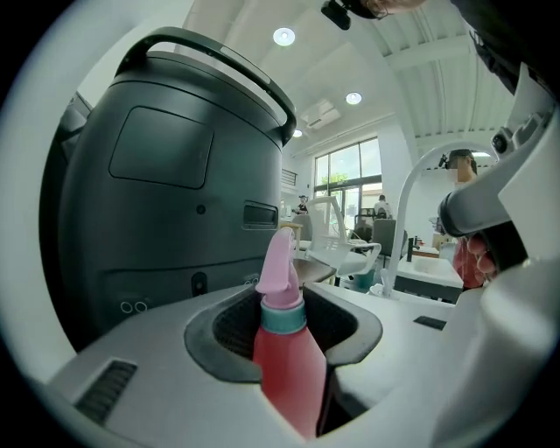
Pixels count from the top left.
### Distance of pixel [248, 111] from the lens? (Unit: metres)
Approximately 0.254 metres.

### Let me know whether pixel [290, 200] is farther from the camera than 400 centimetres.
Yes.

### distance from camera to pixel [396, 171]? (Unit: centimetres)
The depth is 335.9 centimetres.

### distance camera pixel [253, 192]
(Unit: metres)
Somewhere near 0.287 metres.

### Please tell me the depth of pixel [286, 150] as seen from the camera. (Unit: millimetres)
Around 6380 millimetres.

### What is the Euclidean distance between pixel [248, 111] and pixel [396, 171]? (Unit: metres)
About 5.160 metres.

